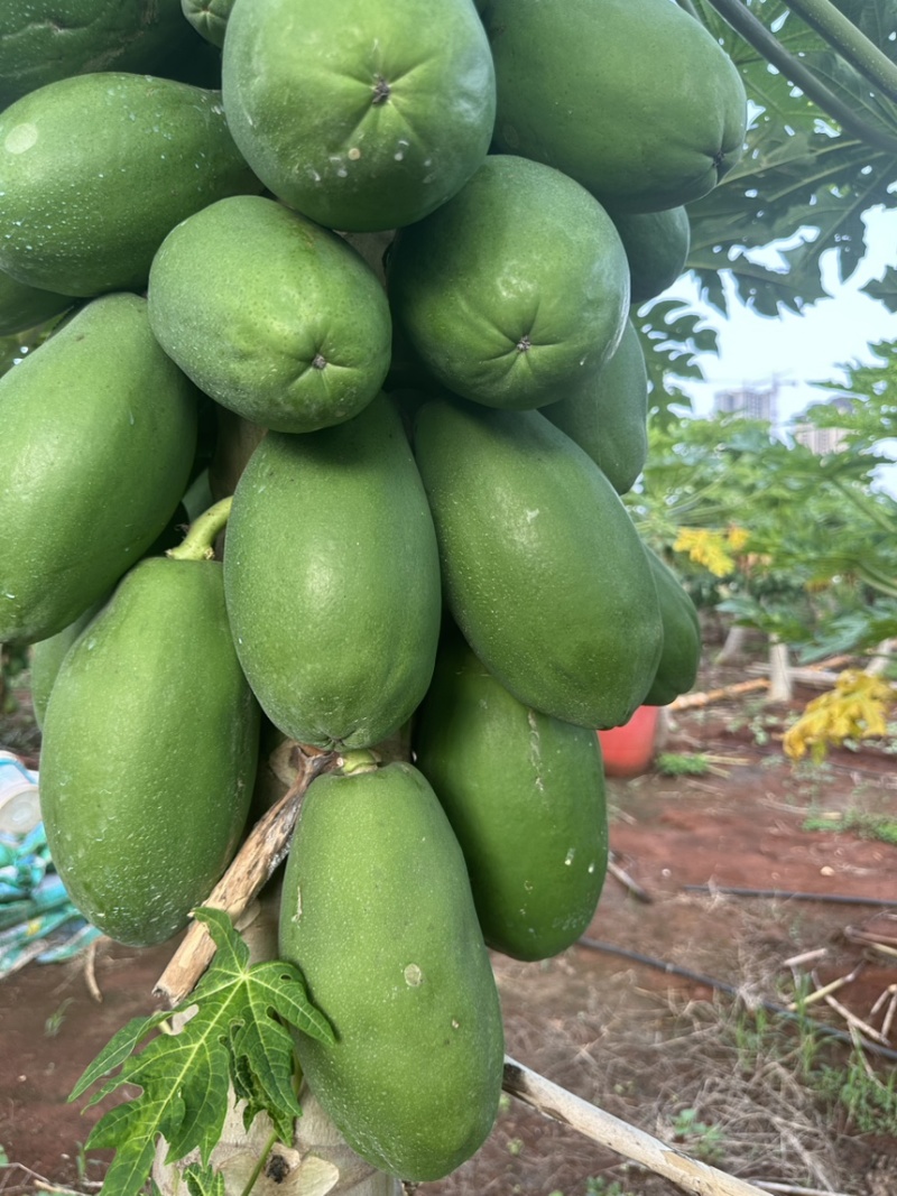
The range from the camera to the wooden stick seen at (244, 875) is 79 cm.
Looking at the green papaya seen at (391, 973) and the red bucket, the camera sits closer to the green papaya.
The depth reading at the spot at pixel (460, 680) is 86 cm.
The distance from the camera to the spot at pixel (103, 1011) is 220 cm.
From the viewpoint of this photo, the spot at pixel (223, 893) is 78 cm away.
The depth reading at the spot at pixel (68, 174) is 74 cm.
